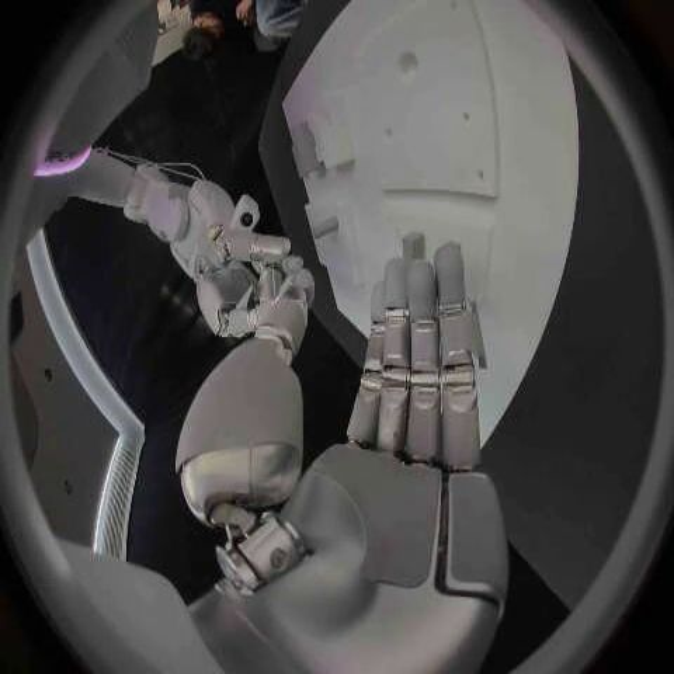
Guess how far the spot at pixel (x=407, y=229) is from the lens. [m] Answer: 0.162
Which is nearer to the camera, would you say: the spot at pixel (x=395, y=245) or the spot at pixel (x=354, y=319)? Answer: spot at pixel (x=395, y=245)
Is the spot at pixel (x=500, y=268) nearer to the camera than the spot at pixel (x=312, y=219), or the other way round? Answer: spot at pixel (x=500, y=268)
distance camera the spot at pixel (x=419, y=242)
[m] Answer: 0.145
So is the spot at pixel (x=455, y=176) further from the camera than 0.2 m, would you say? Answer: Nope
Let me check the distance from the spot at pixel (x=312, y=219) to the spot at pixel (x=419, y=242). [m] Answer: 0.269
